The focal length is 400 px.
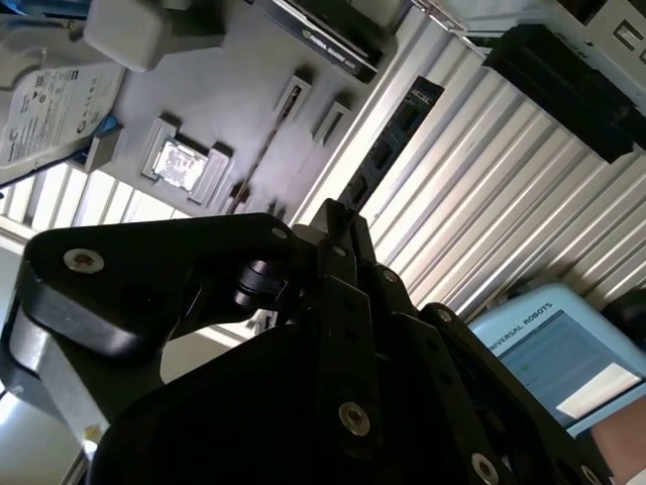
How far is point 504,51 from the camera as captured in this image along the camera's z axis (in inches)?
7.06

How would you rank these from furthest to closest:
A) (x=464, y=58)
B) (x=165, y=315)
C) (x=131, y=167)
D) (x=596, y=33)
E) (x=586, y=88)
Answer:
(x=131, y=167)
(x=464, y=58)
(x=586, y=88)
(x=596, y=33)
(x=165, y=315)

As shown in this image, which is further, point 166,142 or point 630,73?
point 166,142

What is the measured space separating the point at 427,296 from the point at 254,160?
0.719 feet

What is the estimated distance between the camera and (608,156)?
20.6 cm

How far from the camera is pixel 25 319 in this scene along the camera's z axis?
68 mm

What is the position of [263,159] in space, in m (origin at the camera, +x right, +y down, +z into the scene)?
(-0.049, -0.070, 0.339)

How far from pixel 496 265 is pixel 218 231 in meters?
0.35

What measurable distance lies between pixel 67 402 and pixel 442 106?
1.055ft

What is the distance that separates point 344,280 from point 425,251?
0.29 meters

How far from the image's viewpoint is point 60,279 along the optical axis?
2.59 inches

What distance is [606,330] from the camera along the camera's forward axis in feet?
1.28

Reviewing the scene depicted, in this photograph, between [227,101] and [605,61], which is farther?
[227,101]

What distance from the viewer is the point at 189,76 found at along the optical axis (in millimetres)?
307

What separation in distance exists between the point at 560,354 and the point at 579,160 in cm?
19.5

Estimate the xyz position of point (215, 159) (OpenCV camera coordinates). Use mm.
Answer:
(-88, -68, 330)

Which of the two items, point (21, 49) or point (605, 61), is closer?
point (605, 61)

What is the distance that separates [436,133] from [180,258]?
29.3cm

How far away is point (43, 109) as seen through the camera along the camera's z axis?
0.23 metres

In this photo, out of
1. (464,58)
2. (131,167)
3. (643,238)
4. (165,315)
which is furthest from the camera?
(643,238)

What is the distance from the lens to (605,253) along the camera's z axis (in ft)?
1.26

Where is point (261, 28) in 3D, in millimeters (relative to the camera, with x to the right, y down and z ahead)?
(-44, -157, 292)

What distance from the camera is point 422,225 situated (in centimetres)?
37.2
